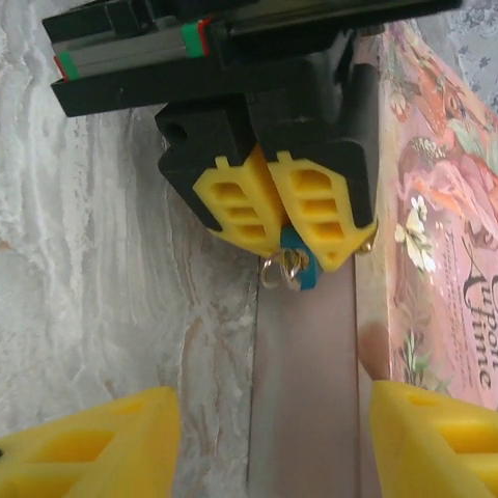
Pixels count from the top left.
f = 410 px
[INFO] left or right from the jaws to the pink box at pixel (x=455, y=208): right
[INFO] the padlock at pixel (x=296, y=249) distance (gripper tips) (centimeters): 5.8
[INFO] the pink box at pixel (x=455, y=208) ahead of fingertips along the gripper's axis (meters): 0.127
